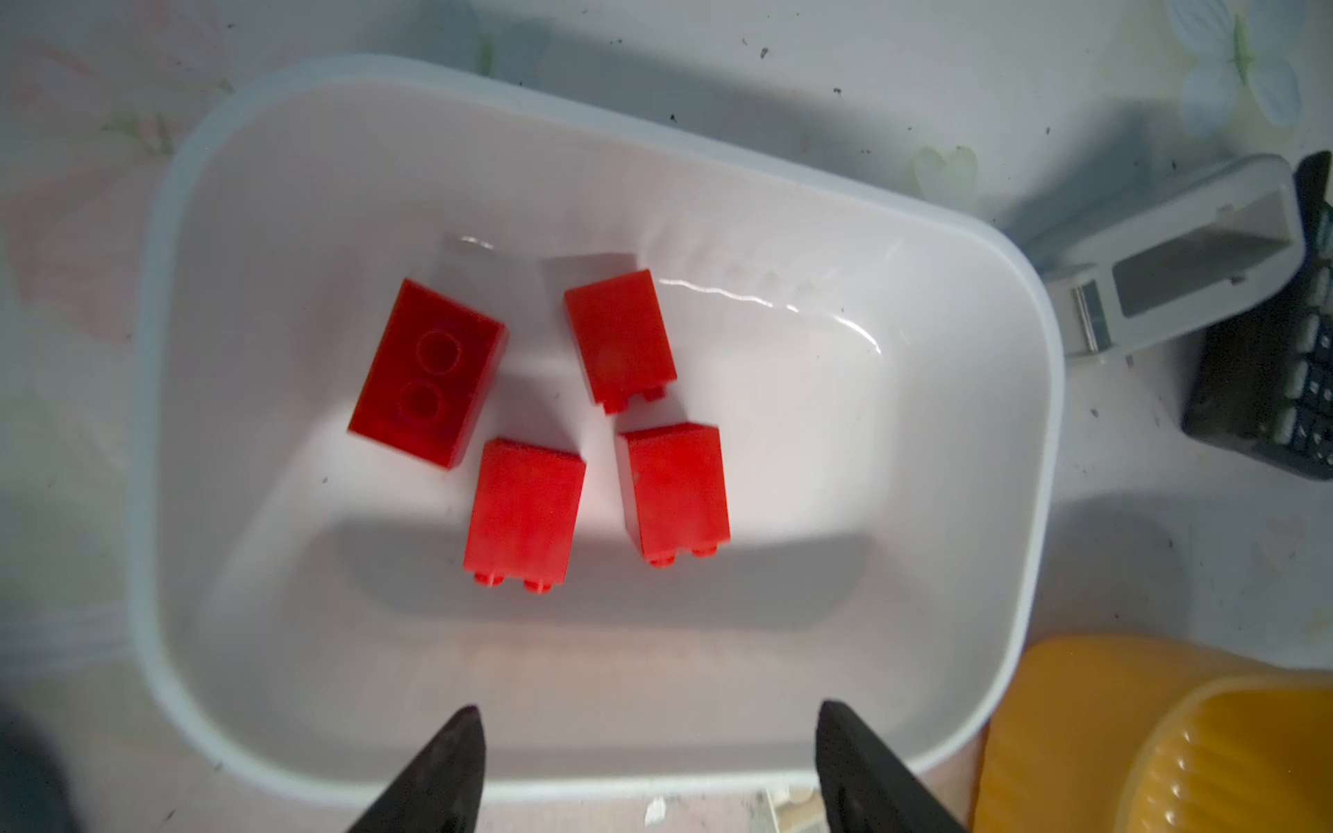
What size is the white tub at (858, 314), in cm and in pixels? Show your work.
Actual size: about 24.3 cm
Edges: (138, 405), (1047, 504)
Size in the image = sqrt((1047 - 138)^2 + (504 - 405)^2) = 914 px
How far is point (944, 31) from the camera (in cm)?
20.0
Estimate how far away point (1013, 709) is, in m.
0.22
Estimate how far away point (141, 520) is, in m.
0.10
